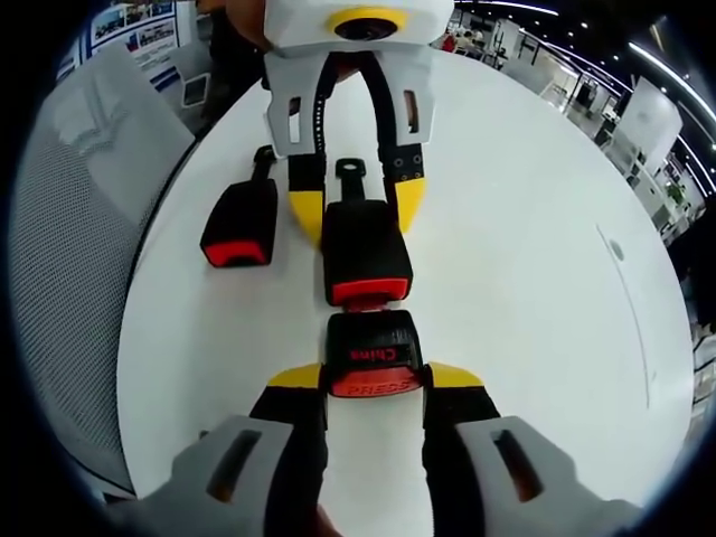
the spot at 313,196 range from camera (cm)	13.5
depth to the spot at 356,408 (cm)	11.9
Distance (the spot at 313,196, the spot at 406,101) (cm)	8.1
estimated depth of the spot at 318,243 (cm)	15.8
the spot at 406,101 distance from lens (cm)	11.3
est. distance the spot at 420,81 to the spot at 286,361 (cm)	18.4
larger camera distance the spot at 471,418 or the spot at 286,361	spot at 286,361
range to the spot at 420,81 (cm)	10.4
